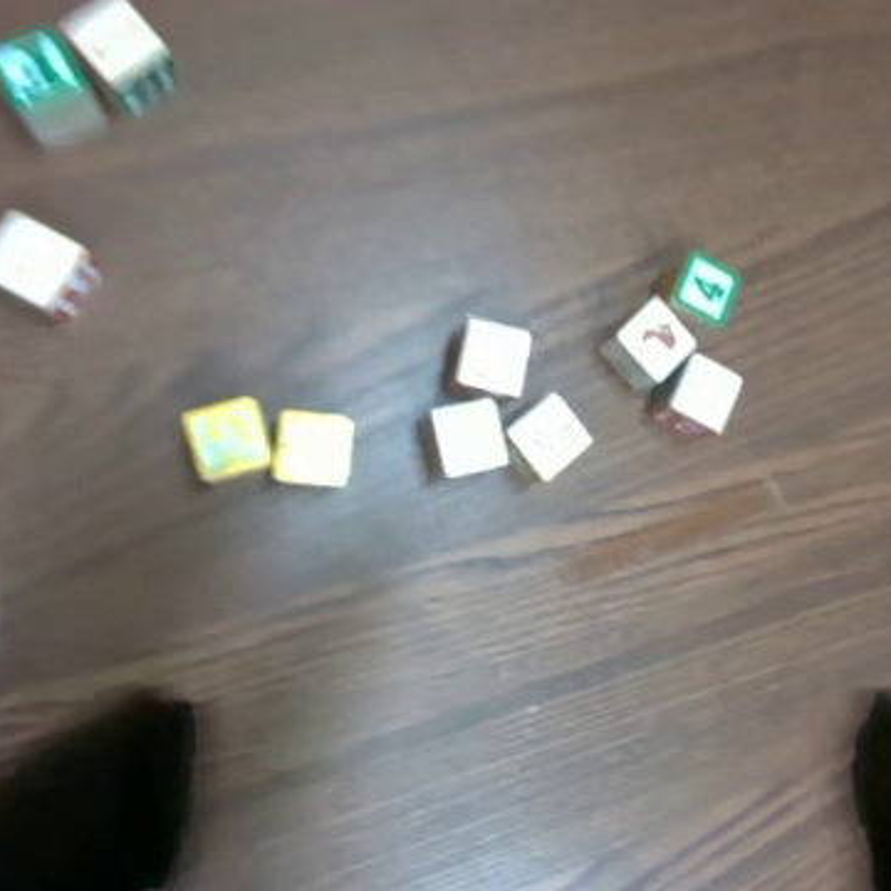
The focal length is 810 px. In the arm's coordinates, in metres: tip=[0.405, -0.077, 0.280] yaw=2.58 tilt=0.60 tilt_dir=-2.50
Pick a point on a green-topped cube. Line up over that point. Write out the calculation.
Green-topped cube: at (35, 70)
Where the gripper would land: (341, 578)
Error right in the picture ~ -0.132 m
Error up in the picture ~ 0.208 m
Picture right, in the arm's axes = (cos(yaw), sin(yaw)) = (cos(2.58), sin(2.58)) = (-0.846, 0.533)
Picture up, in the arm's axes = (-sin(yaw), cos(yaw)) = (-0.533, -0.846)
Move = error right * picture right + error up * picture up = -0.132 * (-0.846, 0.533) + 0.208 * (-0.533, -0.846) = (0.001, -0.246) m
Target = tip + move = (0.405, -0.077) + (0.001, -0.246) = (0.406, -0.323) m
Length of the move = sqrt(0.001**2 + (-0.246)**2) = 0.246 m
Lined up before the move (within 0.02 m)? 0.246 >= 0.02, so no
